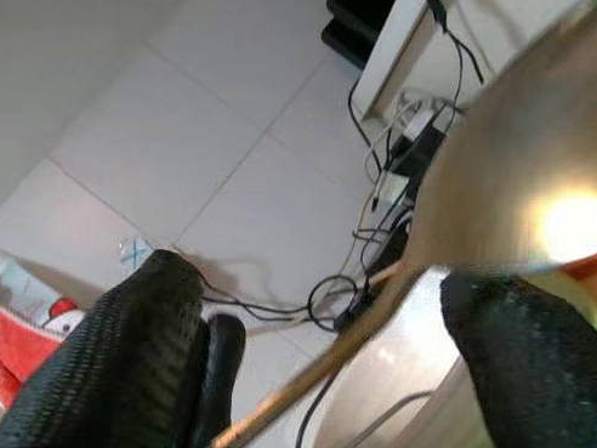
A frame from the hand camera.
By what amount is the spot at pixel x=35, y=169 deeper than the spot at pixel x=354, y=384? 20.1in.
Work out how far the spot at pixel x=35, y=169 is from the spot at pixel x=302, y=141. 18.6in.
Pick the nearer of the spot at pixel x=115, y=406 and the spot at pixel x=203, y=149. The spot at pixel x=115, y=406.
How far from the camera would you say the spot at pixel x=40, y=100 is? 33.8in.
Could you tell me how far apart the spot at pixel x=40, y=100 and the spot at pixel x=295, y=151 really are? 18.2in.
